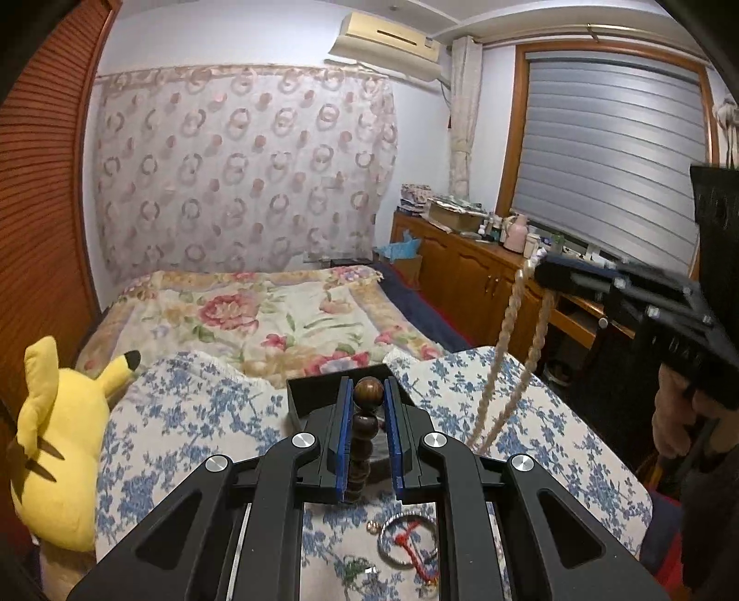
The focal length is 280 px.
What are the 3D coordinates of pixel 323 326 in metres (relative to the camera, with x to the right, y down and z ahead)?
(-0.171, 0.046, 1.047)

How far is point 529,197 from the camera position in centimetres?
164.8

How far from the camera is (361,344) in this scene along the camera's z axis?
964 millimetres

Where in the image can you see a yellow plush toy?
[56,444]

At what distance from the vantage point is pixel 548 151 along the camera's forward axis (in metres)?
1.416

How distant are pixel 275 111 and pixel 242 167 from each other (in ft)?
1.511

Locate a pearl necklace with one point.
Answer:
[507, 333]

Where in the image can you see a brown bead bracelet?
(365,420)

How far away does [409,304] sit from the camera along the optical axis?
1.298 metres

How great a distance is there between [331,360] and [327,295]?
48.2 centimetres

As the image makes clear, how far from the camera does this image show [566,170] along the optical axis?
4.393 ft

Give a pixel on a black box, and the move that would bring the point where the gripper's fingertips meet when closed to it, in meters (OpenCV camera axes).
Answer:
(324, 388), offset (-0.055, 0.055, 0.203)

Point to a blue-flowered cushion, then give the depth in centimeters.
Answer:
[194, 416], 29.5 centimeters

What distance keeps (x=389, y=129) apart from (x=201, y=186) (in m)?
1.462

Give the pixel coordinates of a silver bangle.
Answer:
(406, 540)

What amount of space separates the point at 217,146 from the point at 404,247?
1523mm

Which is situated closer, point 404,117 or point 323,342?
point 323,342

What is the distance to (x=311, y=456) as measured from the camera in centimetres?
7.4

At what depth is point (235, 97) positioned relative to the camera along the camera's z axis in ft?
4.378

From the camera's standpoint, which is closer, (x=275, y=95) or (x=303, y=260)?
(x=275, y=95)

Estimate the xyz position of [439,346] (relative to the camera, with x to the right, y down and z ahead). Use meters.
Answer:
(0.256, 0.118, 1.008)

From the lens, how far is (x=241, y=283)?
1253 mm

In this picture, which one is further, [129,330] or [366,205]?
[366,205]
